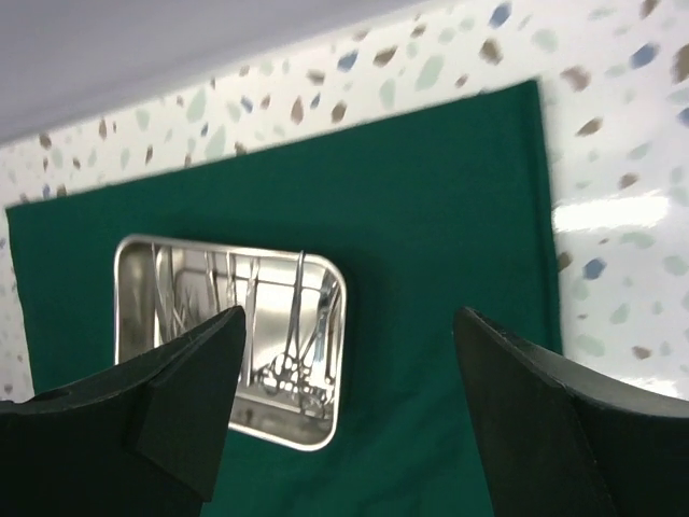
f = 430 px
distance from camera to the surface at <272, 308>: 395 mm.
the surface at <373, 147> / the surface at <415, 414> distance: 224 mm.
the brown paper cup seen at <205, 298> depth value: Not found.
